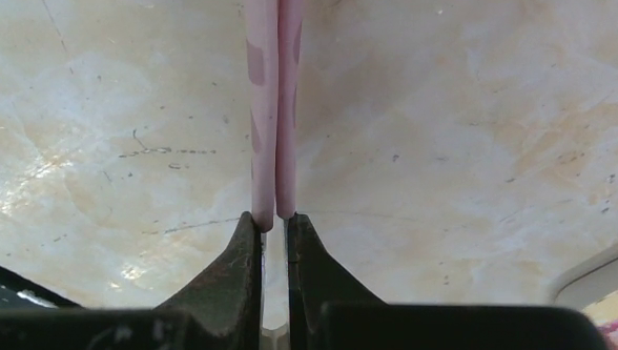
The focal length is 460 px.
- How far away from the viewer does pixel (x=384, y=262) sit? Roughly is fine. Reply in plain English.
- The distance from the camera to pixel (x=384, y=262) comes out to 21 cm.
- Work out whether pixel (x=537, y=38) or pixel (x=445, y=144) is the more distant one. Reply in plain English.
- Between pixel (x=537, y=38) and pixel (x=445, y=144), the greater distance from the camera belongs to pixel (x=445, y=144).
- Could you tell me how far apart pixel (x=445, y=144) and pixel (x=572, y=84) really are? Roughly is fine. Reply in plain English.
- Pixel (x=572, y=84) lies at a distance from pixel (x=445, y=144) of about 4 cm.
